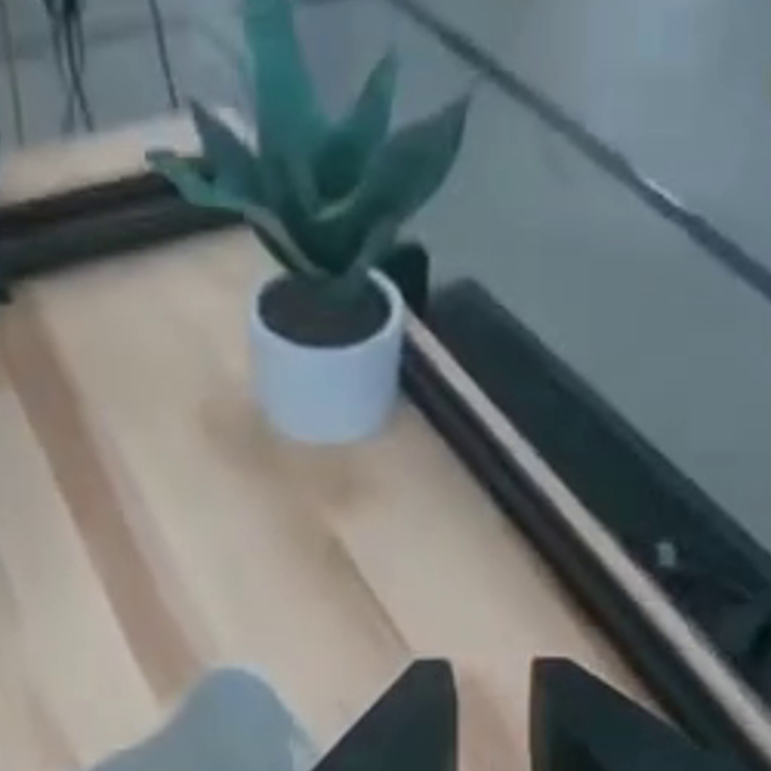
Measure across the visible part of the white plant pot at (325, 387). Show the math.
Physical span: about 8.9 cm
Edge pixels: (251, 357), (399, 357)
Span in pixels = 399 - 251 = 148 px
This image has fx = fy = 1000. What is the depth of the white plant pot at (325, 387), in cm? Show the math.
Distance from the camera = focal length * physical span / span in pixels = 1000 * 8.9 / 148 = 60.1 cm
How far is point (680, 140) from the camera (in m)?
2.78
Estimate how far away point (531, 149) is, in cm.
270.1
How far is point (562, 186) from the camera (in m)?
2.58
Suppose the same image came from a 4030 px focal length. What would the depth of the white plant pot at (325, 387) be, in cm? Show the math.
Distance from the camera = focal length * physical span / span in pixels = 4030 * 8.9 / 148 = 242.3 cm
